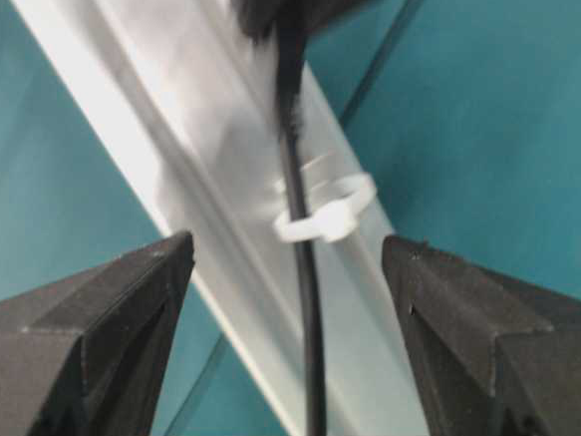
is pixel (220, 428) more distant from the lens than pixel (50, 72)
Return a boolean.
Answer:
True
how far between pixel (204, 275) and pixel (453, 6)
Answer:
126 mm
Camera distance of pixel (395, 388)?
Answer:
220 mm
what is distance of pixel (453, 6) to the camera
Answer:
225 mm
the depth at pixel (101, 54)?
Answer:
194 mm
Estimate how far pixel (220, 428) lies from pixel (101, 54) in the physical scene.
Answer:
135 mm
